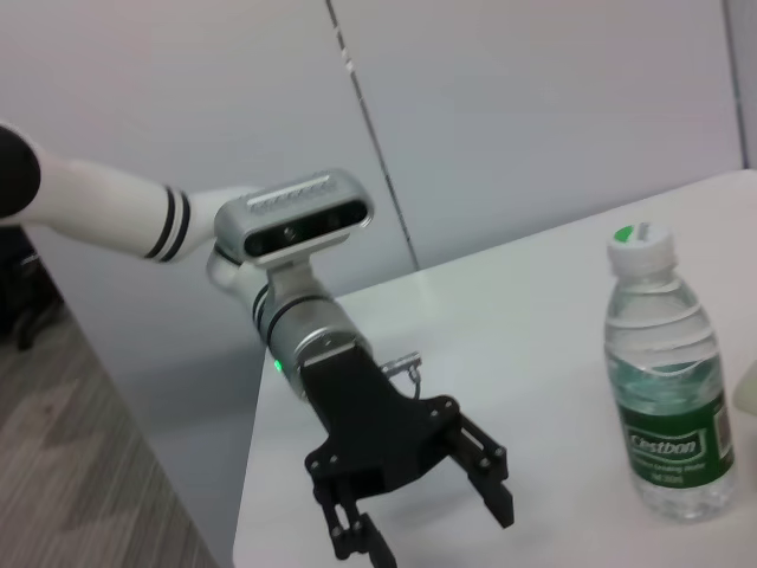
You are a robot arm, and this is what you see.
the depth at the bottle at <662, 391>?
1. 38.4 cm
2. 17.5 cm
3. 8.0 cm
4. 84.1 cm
1
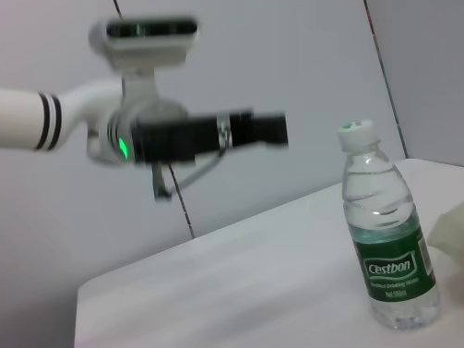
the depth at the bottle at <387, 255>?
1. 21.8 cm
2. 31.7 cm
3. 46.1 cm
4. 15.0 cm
3
